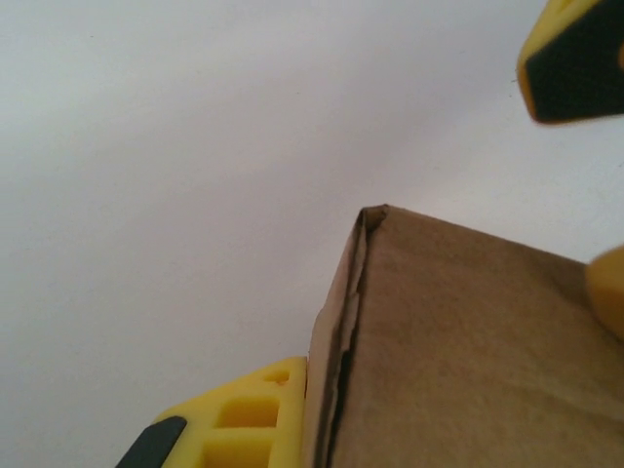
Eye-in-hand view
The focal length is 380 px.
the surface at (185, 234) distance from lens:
5.7 in
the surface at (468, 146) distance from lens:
7.3 in
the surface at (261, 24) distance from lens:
8.1 in
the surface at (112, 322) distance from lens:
5.0 in
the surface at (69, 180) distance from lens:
5.9 in
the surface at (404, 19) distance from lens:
8.8 in
